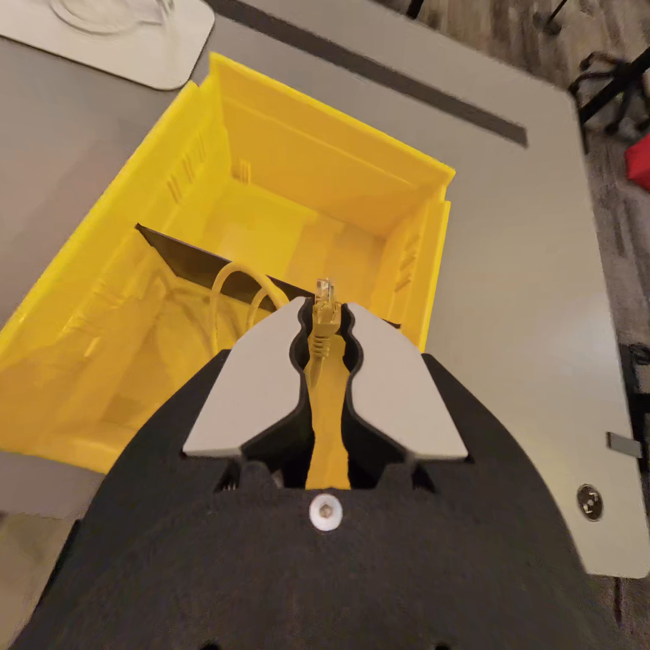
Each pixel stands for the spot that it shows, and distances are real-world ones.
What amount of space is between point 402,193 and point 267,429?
0.26 m

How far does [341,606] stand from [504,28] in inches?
124.87

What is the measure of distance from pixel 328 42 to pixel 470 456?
55.7 cm

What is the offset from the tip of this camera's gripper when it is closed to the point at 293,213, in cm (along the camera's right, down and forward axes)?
(-3.6, -11.3, 15.7)

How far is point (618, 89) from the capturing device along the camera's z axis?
5.240 feet

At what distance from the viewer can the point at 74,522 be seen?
28.5 centimetres

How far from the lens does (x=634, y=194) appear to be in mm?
1758

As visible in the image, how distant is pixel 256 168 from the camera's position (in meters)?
0.27

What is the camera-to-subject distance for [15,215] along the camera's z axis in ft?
0.78

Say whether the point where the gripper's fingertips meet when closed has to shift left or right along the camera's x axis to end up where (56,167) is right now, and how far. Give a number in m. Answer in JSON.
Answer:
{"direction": "left", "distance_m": 0.255}

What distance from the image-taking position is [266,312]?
255 millimetres

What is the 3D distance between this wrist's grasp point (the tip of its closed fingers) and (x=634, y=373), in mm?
1875

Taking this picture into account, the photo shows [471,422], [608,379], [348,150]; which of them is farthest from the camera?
[608,379]

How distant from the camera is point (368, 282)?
0.985 ft

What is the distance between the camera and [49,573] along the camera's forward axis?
265 mm

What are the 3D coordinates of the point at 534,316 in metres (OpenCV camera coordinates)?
(0.266, -0.011, 0.346)

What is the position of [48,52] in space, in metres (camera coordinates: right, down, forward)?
(-0.292, -0.288, 0.288)

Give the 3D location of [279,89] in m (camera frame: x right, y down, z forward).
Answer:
(-0.034, -0.178, 0.206)

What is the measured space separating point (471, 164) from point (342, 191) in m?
0.26

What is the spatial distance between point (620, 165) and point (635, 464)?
251.1 centimetres

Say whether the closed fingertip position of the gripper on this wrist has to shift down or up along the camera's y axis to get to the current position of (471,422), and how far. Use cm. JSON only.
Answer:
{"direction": "down", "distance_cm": 3.5}

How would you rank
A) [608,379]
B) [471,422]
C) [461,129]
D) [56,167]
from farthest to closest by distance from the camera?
[461,129] → [608,379] → [56,167] → [471,422]

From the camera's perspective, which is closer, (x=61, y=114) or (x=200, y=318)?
(x=200, y=318)

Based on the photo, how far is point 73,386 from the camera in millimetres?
176

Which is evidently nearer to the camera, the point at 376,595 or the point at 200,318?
the point at 376,595

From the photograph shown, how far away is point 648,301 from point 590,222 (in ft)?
5.67

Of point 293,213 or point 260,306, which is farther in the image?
point 293,213
